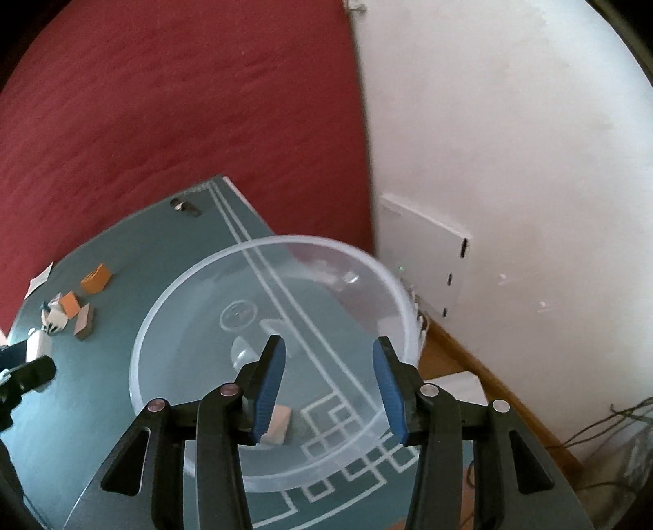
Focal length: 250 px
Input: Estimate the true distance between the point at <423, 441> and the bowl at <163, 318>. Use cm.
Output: Roughly 22.6cm.
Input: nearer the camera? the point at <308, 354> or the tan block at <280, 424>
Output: The nearer one is the tan block at <280, 424>.
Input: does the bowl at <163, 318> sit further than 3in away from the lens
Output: yep
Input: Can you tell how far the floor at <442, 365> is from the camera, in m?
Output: Somewhere near 0.854m.
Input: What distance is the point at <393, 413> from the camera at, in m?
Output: Approximately 0.077m.
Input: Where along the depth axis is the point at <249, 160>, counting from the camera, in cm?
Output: Roughly 65.6cm from the viewpoint.
